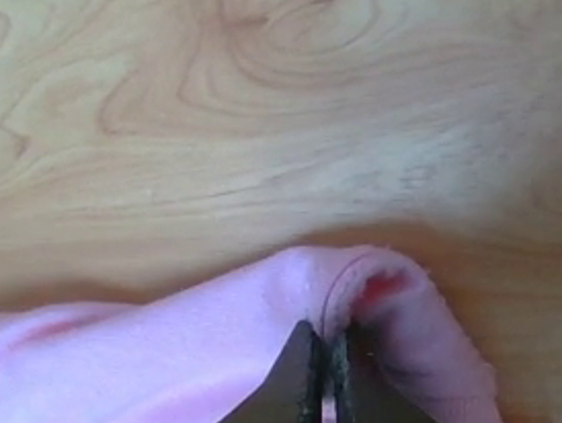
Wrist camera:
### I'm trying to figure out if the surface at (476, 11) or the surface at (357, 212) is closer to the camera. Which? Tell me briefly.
Should be the surface at (476, 11).

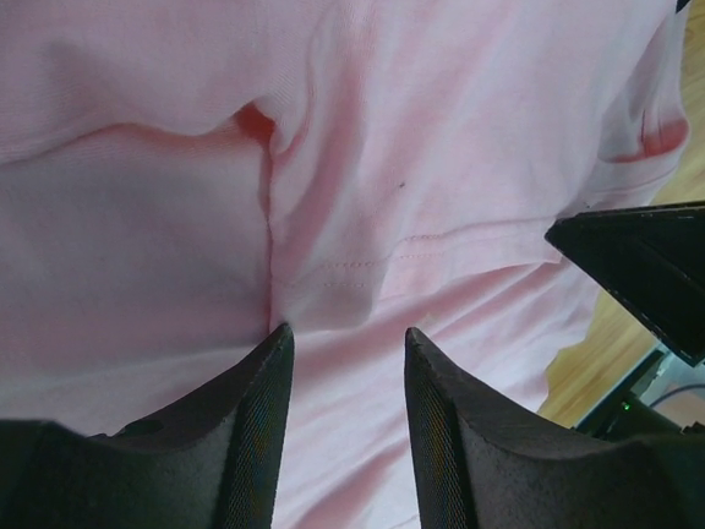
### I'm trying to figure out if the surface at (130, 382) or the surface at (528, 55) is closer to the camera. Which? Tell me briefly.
Should be the surface at (130, 382).

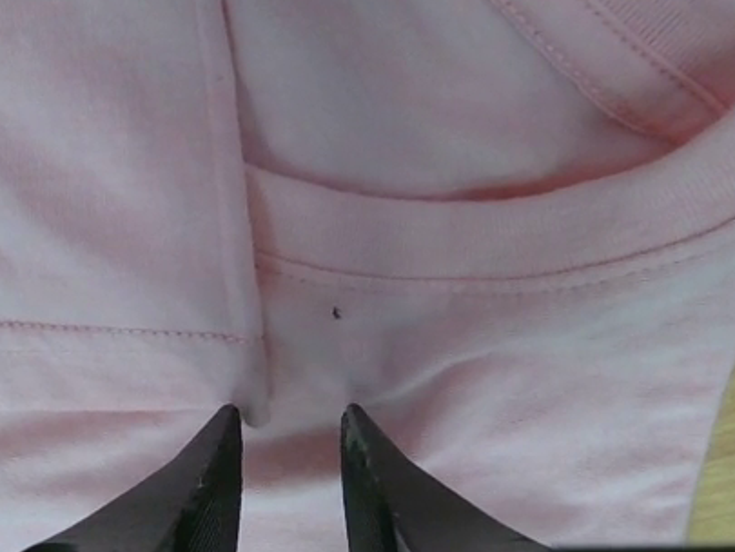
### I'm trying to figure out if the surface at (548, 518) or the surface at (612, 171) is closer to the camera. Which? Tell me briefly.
Should be the surface at (612, 171).

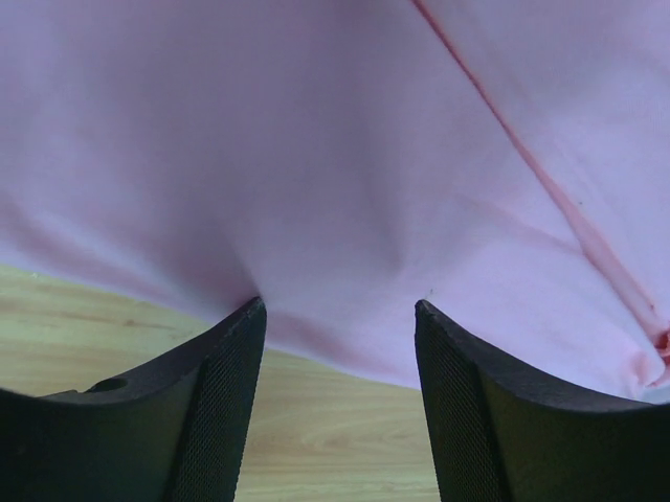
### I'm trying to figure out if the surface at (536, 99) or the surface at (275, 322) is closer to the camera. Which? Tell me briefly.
Should be the surface at (536, 99).

